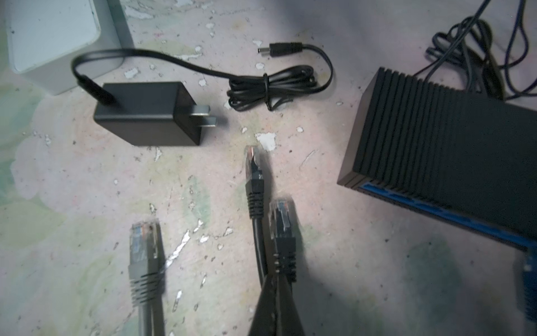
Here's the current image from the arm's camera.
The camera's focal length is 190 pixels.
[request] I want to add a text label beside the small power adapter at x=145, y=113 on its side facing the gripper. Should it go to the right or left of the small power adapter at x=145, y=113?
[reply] right
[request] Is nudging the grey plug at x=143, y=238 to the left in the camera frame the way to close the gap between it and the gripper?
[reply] no
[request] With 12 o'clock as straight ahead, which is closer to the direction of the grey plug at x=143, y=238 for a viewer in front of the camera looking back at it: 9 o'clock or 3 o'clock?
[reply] 3 o'clock
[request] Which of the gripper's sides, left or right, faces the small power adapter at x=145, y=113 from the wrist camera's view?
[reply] left
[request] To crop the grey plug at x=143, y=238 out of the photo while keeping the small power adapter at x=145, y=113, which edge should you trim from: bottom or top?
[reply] bottom
